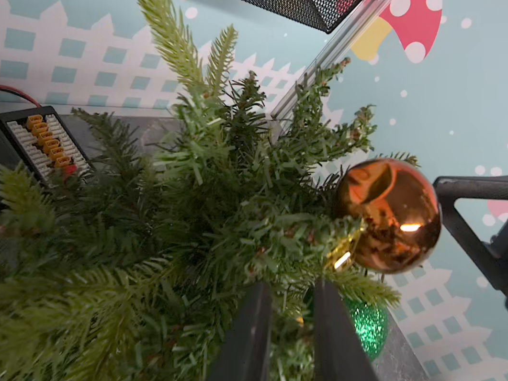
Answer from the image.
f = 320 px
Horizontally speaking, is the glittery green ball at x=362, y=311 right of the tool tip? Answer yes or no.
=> Yes
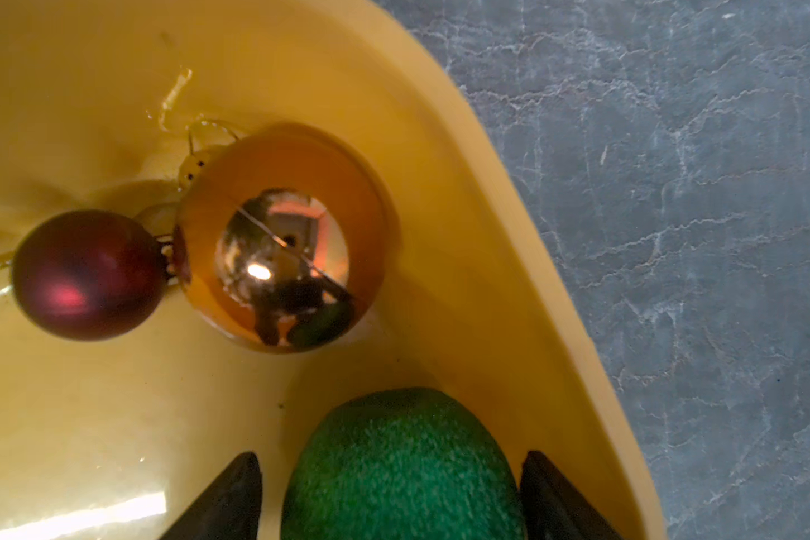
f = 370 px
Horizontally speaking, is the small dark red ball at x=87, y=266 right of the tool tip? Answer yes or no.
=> No
